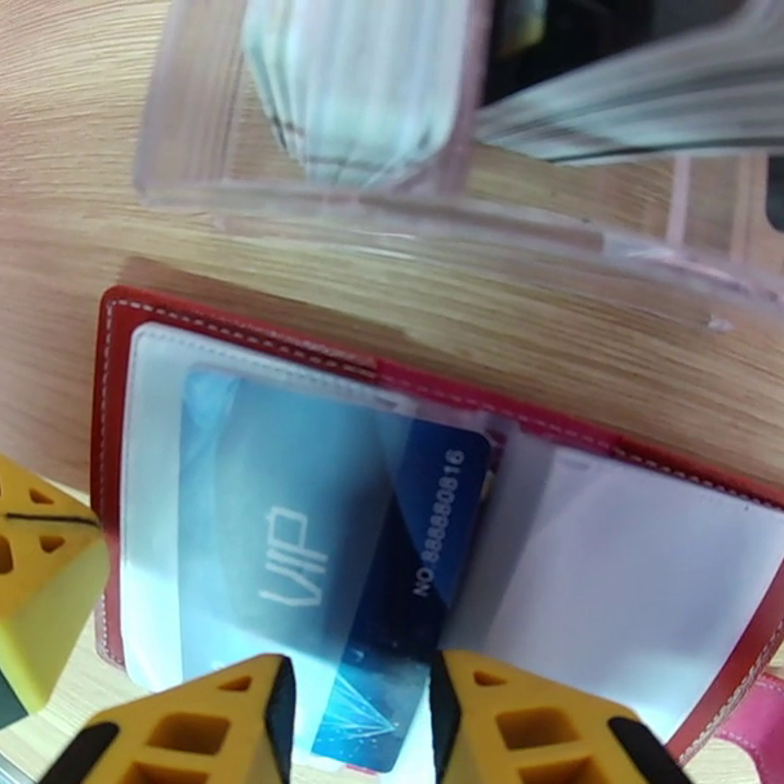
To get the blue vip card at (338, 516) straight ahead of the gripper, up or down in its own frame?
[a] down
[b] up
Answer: [b]
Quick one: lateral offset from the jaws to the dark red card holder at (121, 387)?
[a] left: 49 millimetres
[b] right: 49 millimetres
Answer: [a]
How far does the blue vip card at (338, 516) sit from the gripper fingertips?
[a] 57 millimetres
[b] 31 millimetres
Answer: [b]
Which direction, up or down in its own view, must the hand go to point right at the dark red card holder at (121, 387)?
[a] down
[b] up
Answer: [b]
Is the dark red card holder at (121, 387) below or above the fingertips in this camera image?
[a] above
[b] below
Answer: [a]
